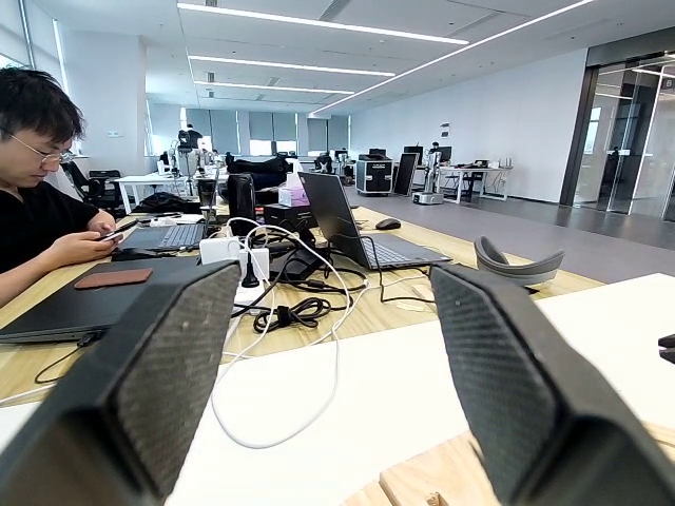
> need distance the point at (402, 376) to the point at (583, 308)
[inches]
Approximately 15.9 inches.
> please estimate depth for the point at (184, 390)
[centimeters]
Approximately 7.1 centimeters.
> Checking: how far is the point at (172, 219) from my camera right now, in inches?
Approximately 49.9 inches.
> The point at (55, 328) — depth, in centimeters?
Approximately 46.6 centimeters.
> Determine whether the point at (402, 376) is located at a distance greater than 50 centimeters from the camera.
No.
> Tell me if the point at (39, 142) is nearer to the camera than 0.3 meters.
No.
